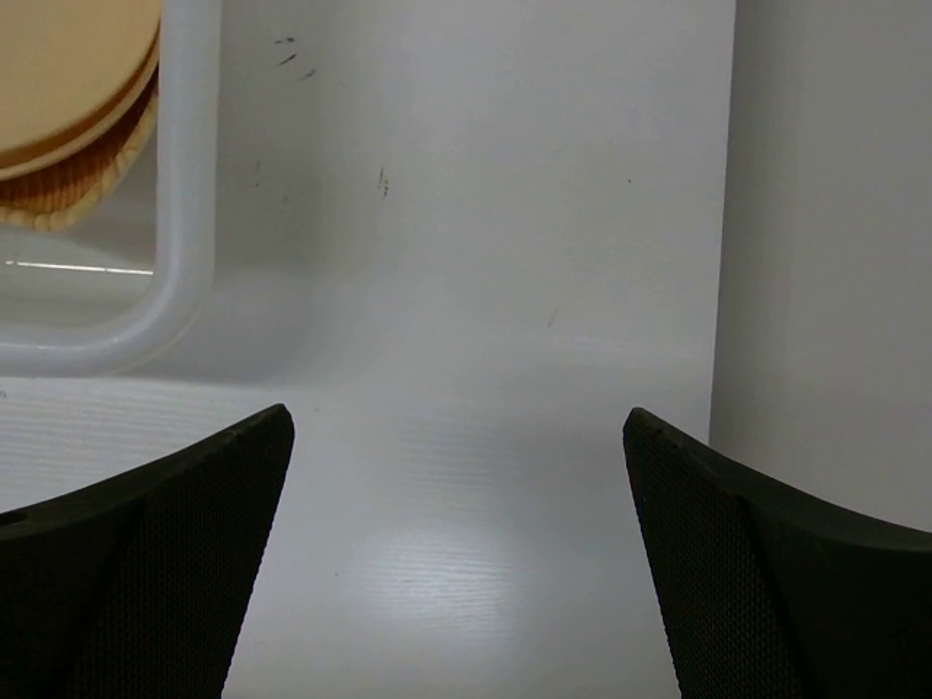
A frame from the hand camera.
Question: Along the gripper's pointing direction, would the tan plate located at x=69, y=51 lie beyond a 100 millimetres advance? Reply YES or NO.
Answer: YES

Question: Based on this wrist cam shot, is the plastic bin located at x=95, y=299 left of where the TCP is now? Reply YES or NO.
Answer: YES

Question: how far left or right do the fingers have to go to be in line with the tan plate located at x=69, y=51
Say it as you would aloud.
Answer: left: one hundred eighty-three millimetres

